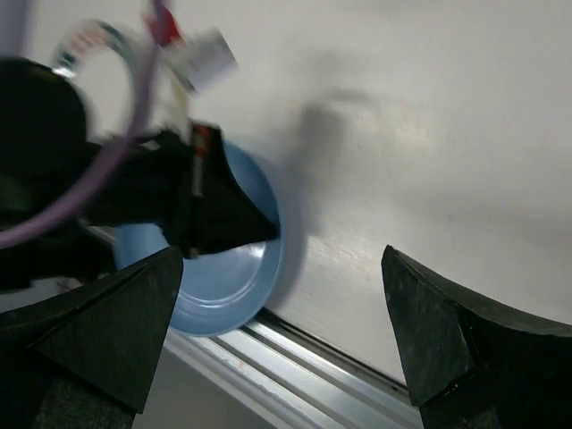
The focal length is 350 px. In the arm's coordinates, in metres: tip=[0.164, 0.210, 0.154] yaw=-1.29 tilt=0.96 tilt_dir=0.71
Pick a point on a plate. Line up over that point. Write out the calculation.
Plate: at (227, 285)
Where the gripper would land: (387, 229)
Gap right in the picture ≈ -0.163 m
Gap up in the picture ≈ -0.064 m
Picture right, in the arm's axes = (cos(yaw), sin(yaw)) = (cos(-1.29), sin(-1.29)) = (0.277, -0.961)
Picture up, in the arm's axes = (-sin(yaw), cos(yaw)) = (0.961, 0.277)
Move = gap right × picture right + gap up × picture up = -0.163 × (0.277, -0.961) + (-0.064) × (0.961, 0.277) = (-0.107, 0.139) m
Target = tip + move = (0.164, 0.210) + (-0.107, 0.139) = (0.057, 0.349) m
Distance to move = √((-0.107)² + 0.139²) = 0.175 m
Lined up to begin with (within 0.02 m)? 0.175 ≥ 0.02, so no
